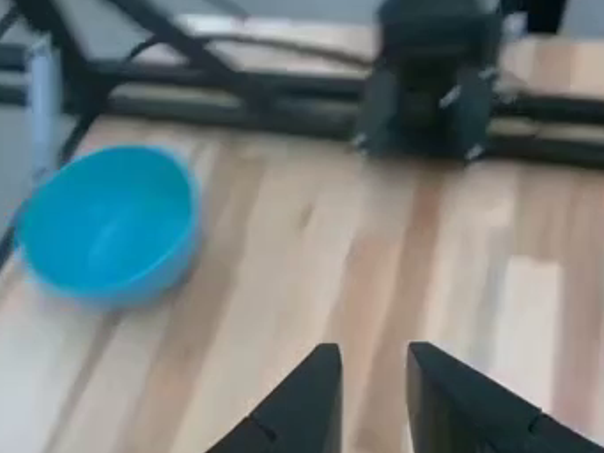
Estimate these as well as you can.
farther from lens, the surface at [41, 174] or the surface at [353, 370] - the surface at [41, 174]
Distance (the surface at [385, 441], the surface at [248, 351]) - 12.9 centimetres
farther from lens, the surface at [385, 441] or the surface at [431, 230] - the surface at [431, 230]
